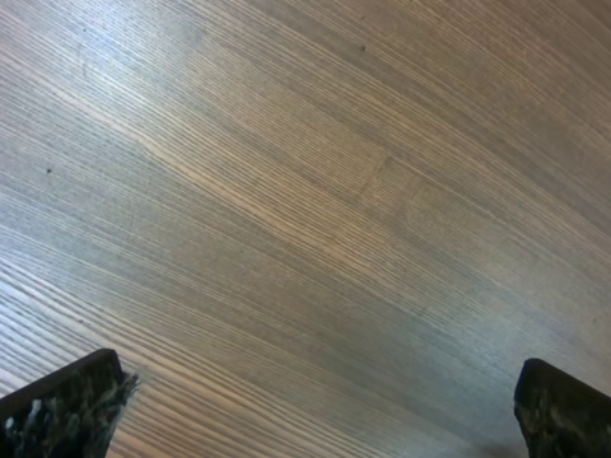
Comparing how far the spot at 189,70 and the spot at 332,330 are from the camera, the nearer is the spot at 189,70.
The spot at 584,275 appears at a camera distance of 36.5 centimeters.
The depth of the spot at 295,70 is 31.1 centimeters.
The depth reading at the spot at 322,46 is 31.0 centimeters.
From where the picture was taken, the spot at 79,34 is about 29.4 centimeters away.
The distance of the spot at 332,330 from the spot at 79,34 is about 29.1 centimeters.
